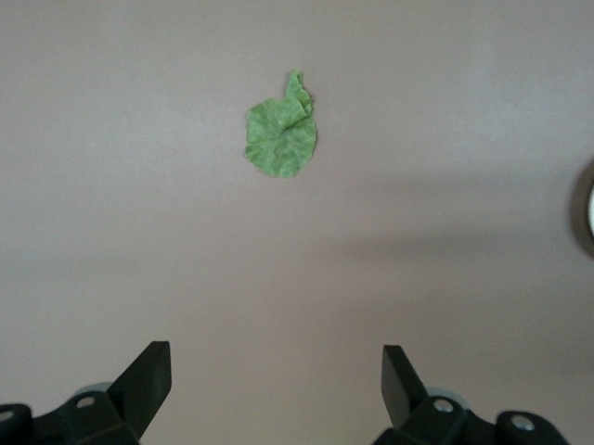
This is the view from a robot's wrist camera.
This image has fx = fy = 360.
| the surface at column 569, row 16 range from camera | 49.3 cm |
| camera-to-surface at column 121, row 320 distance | 59.1 cm |
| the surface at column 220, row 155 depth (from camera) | 53.9 cm |
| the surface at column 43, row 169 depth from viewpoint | 54.9 cm |
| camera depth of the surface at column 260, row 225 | 55.7 cm |
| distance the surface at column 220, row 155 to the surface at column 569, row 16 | 52.5 cm |
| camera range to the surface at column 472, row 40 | 50.1 cm |
